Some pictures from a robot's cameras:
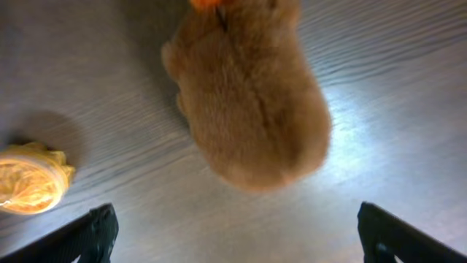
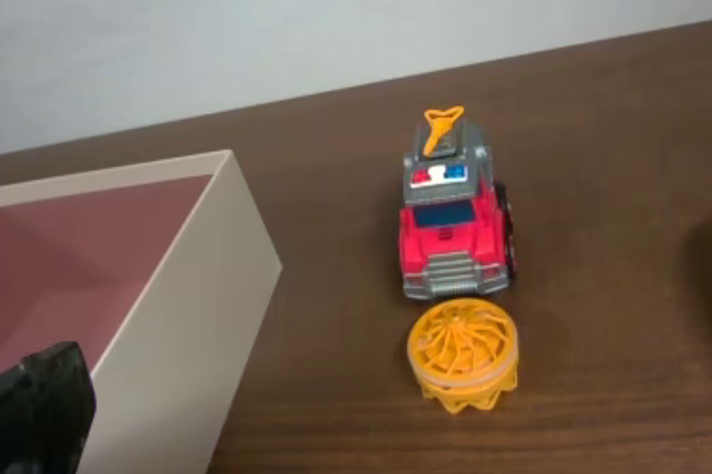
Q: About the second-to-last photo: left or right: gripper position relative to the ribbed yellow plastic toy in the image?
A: Right.
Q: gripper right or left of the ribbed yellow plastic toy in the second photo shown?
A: Left.
